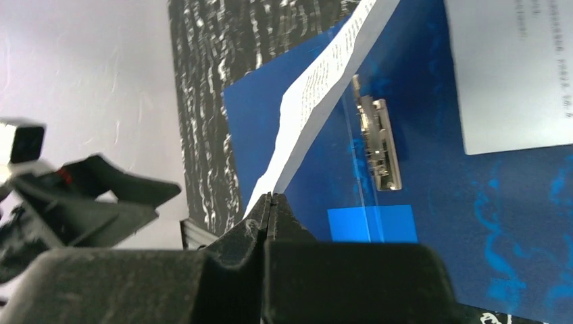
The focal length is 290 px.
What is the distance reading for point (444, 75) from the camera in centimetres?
26.7

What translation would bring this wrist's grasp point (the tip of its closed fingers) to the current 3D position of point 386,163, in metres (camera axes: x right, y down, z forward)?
(0.116, -0.019, 0.171)

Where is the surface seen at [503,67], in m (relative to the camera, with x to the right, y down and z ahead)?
(0.171, -0.077, 0.229)

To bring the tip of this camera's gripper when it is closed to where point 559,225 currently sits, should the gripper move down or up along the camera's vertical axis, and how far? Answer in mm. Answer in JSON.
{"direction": "down", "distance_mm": 28}

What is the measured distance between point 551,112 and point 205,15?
0.59 metres

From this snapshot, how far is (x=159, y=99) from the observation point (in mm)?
772

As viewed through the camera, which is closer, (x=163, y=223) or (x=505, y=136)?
(x=505, y=136)

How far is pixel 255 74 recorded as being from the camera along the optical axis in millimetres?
455

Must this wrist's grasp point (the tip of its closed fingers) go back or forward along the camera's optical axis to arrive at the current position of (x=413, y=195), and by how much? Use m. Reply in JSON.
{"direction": "forward", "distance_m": 0.155}

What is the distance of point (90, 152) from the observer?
0.68m

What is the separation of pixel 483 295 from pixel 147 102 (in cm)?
78.3

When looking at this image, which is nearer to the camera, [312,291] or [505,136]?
[312,291]

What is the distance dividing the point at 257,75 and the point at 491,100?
0.32m

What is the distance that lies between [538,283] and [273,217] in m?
0.25

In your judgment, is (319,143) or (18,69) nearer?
(319,143)

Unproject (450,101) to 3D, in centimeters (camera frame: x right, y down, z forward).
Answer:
(14.9, -5.8, 26.6)

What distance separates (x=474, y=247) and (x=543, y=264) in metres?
0.05

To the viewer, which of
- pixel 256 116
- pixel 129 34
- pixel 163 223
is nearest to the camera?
pixel 256 116

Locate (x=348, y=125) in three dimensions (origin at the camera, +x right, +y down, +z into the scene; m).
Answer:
(0.074, -0.048, 0.357)

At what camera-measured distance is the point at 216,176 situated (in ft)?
2.14

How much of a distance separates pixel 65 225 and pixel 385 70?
349mm

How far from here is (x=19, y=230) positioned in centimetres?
29.9

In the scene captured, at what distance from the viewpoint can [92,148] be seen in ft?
2.25

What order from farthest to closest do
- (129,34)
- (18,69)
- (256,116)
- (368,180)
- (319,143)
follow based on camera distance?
(129,34), (18,69), (256,116), (319,143), (368,180)

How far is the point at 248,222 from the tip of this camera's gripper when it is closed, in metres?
0.05

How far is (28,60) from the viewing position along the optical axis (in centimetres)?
60.4

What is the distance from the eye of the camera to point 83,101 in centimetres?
66.9
